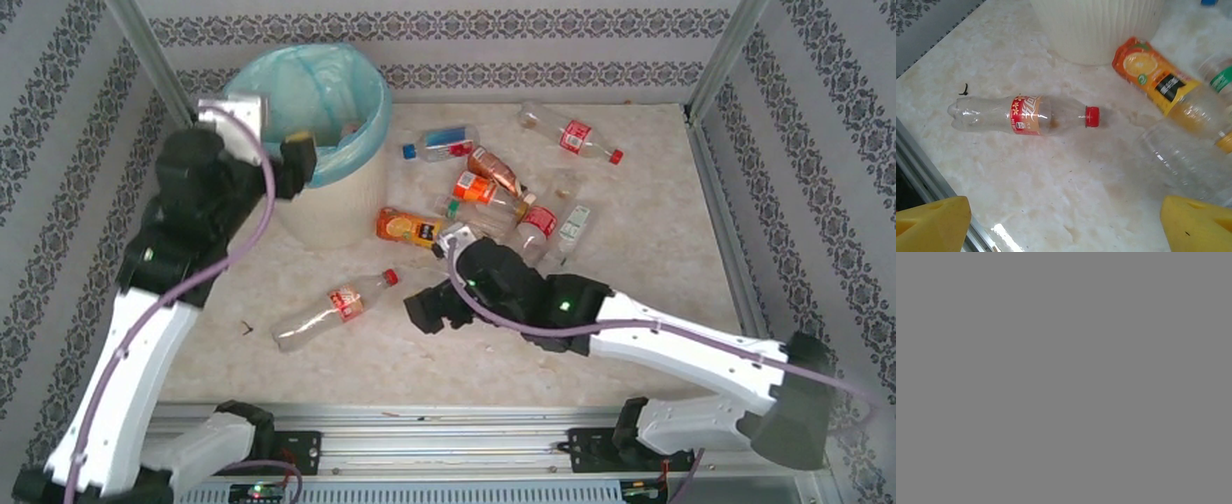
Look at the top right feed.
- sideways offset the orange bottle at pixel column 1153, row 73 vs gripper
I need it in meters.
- Right 0.123 m.
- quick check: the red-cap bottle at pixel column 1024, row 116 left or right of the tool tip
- Left.
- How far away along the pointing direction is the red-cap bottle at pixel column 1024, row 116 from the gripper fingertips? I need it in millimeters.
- 205 mm.
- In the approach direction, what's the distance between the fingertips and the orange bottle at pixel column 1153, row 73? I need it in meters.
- 0.217 m.
